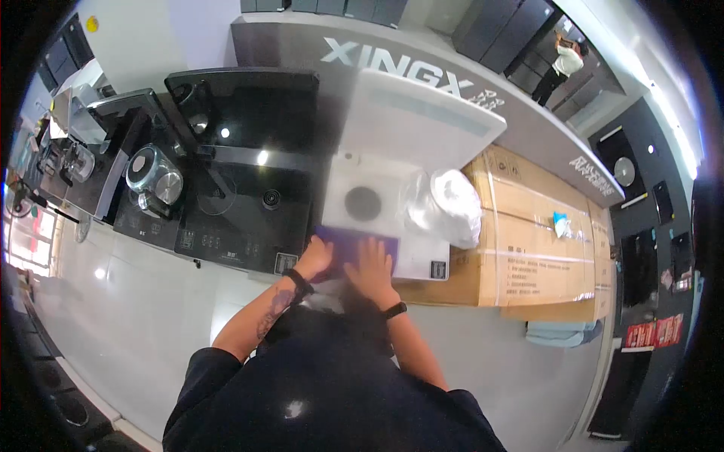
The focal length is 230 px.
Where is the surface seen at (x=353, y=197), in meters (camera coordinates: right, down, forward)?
(-0.004, -0.065, 0.635)

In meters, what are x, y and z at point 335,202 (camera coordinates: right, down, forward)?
(-0.052, -0.052, 0.625)

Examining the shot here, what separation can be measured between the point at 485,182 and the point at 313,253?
0.613m

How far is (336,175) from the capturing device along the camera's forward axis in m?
0.624

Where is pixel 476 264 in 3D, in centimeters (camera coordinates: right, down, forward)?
(37.7, 13.5, 64.1)

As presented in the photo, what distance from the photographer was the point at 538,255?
0.658 meters

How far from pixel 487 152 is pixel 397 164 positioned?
1.355 feet

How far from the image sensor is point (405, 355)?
430mm

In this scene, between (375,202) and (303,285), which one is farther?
(375,202)

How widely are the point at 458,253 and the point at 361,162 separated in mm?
443

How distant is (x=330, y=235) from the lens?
1.974 ft

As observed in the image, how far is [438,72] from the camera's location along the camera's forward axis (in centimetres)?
55.4

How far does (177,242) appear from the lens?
514 millimetres

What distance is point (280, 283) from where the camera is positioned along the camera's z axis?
434 mm

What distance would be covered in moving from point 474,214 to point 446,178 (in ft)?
0.351

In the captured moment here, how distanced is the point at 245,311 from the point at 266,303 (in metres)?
0.045

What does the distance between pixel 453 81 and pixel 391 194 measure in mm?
415

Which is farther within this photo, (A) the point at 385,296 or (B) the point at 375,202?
(B) the point at 375,202

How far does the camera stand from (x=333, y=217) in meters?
0.619

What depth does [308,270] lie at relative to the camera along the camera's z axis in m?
0.490
